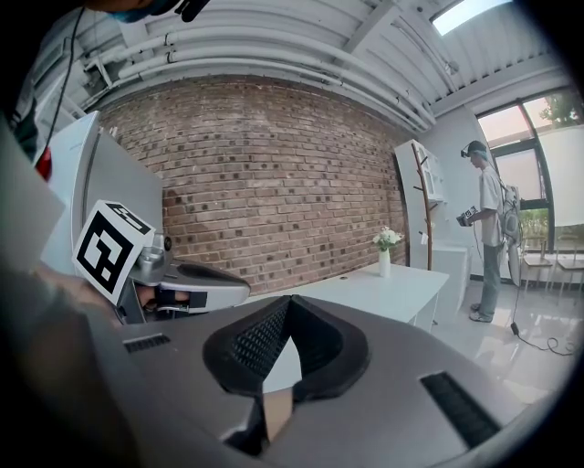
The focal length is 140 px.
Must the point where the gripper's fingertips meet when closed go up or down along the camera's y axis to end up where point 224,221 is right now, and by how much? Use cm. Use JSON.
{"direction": "up", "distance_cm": 12.1}

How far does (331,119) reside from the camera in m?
1.013

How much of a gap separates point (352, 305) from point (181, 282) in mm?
676

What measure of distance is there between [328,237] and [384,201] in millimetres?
760

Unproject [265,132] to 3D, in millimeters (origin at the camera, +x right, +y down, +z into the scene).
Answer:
(-193, -703, 822)

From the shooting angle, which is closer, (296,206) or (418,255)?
(296,206)

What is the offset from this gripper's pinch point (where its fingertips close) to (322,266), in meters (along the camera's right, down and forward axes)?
(0.217, 0.180, 0.840)

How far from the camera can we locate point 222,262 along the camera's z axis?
738mm

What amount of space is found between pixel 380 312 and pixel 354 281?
1.122 ft

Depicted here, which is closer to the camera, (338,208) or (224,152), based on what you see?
(224,152)

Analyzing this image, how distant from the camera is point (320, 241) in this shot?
94.3 centimetres

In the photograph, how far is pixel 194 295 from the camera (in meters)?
0.114

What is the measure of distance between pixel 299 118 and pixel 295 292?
1.282 m

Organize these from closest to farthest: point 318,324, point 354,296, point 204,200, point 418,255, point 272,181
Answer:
1. point 318,324
2. point 354,296
3. point 204,200
4. point 272,181
5. point 418,255

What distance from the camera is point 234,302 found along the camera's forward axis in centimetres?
14.4

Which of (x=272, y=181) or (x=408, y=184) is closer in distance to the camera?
(x=272, y=181)

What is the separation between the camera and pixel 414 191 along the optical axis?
3.647 ft

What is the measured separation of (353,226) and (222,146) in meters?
1.096

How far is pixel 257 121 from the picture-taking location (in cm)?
80.5

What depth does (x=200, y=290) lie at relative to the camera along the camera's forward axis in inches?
4.62

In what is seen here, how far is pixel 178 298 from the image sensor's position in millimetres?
107

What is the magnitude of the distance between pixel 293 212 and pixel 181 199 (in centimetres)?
69.1

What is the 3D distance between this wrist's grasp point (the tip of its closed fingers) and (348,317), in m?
0.055

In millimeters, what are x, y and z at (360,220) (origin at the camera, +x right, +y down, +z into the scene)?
(562, -105, 1069)

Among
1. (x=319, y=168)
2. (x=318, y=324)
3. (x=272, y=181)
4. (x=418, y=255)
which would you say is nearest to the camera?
(x=318, y=324)

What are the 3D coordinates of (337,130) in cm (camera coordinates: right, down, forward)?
(39.2, -91.4, 102.4)

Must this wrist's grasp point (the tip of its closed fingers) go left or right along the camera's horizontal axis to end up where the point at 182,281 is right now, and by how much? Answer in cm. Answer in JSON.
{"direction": "left", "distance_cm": 10.3}
